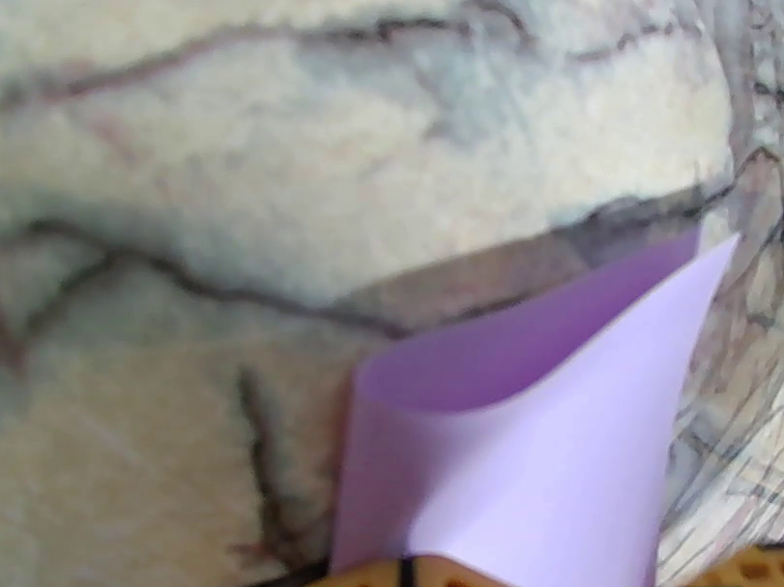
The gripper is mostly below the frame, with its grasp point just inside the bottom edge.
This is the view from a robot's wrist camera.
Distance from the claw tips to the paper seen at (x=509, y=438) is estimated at 28 millimetres.
